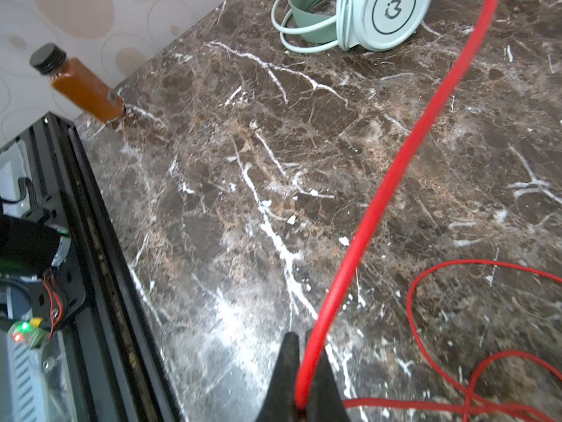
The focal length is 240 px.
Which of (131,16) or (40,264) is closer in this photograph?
(40,264)

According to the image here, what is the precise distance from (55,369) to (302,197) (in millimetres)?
327

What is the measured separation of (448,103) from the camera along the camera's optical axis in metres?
0.260

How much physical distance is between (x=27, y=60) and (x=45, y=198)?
0.245 meters

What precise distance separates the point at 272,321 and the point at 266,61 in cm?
35.6

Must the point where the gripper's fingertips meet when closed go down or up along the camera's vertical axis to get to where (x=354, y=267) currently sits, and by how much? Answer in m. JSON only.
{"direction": "up", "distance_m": 0.034}

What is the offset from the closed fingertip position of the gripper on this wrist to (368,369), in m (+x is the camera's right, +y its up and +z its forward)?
(0.068, -0.078, 0.104)

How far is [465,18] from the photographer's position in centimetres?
29.4

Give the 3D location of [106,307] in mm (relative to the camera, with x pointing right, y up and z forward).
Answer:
(-204, -107, 302)

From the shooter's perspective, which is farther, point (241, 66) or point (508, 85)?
point (241, 66)

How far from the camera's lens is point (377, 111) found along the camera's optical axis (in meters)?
0.286

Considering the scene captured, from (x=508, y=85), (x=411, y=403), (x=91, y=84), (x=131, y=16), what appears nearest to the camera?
(x=411, y=403)

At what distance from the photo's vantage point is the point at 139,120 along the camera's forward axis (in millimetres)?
418

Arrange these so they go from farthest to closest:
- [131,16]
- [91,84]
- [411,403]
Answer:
1. [131,16]
2. [91,84]
3. [411,403]

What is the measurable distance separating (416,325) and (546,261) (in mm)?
123

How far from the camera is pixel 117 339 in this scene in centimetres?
28.4

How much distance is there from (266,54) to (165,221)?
11.27 inches

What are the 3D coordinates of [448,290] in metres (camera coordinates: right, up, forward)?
(0.150, -0.066, 0.199)

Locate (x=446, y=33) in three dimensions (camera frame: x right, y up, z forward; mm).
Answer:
(223, 223, 295)

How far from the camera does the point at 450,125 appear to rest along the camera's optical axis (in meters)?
0.250

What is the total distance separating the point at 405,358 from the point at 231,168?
0.272 meters

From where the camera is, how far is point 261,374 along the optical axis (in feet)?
0.737

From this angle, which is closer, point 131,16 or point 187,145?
point 187,145

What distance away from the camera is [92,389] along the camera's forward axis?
0.271 metres

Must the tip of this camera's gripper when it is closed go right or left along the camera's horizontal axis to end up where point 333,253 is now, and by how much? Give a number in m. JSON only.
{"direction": "right", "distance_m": 0.047}

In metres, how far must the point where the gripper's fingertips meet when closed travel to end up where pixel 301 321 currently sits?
0.144

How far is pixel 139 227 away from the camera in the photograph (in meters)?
0.333
